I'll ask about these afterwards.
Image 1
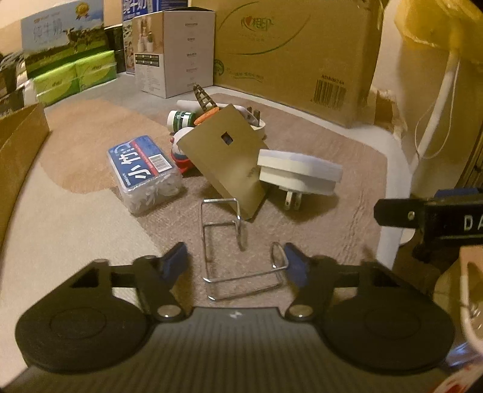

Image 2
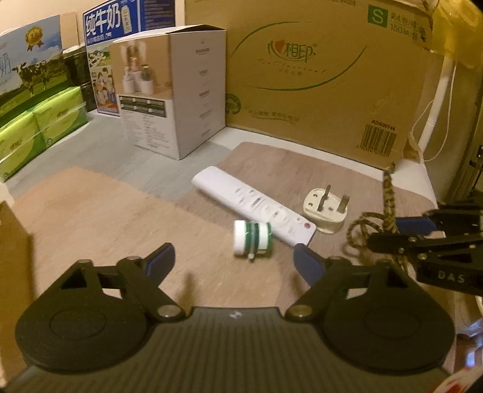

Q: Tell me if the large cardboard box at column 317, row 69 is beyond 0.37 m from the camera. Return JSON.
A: {"result": false}
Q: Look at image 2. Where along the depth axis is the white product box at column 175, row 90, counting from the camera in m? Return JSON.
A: {"result_m": 0.26}
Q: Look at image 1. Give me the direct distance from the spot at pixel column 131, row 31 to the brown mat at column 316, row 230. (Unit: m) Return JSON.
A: {"result_m": 0.69}
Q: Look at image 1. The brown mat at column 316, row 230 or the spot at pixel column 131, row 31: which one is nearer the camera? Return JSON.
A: {"result": "brown mat at column 316, row 230"}
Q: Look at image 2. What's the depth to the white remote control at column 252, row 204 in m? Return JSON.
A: {"result_m": 0.24}
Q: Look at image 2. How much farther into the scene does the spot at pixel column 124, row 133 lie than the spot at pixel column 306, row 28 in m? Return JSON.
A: {"result_m": 0.14}
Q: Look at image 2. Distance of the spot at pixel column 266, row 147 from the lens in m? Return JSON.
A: {"result_m": 0.36}
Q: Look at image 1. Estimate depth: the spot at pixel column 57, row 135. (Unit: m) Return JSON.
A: {"result_m": 0.30}
